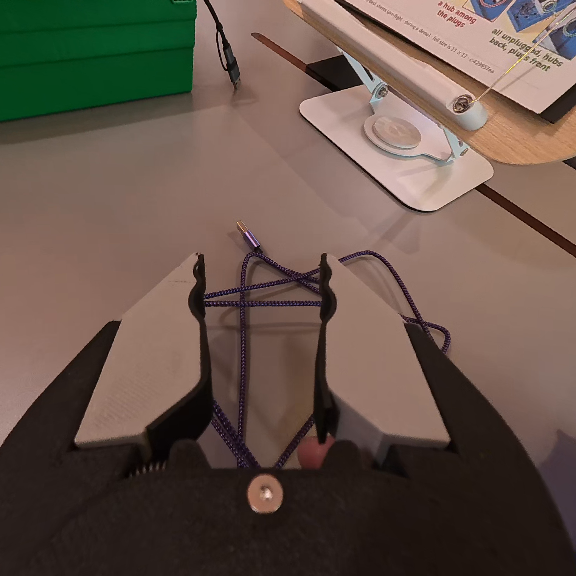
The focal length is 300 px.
the point at 263,153 or the point at 335,339 nearer camera = The point at 335,339.
the point at 505,83 or the point at 148,174 nearer camera = The point at 505,83.
lens-to-point at 292,292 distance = 25.6 centimetres.
real distance the point at 425,302 to the point at 505,83 = 16.5 centimetres.
the point at 425,302 range from camera = 27.9 centimetres.
the point at 4,0 camera depth = 22.0 centimetres.
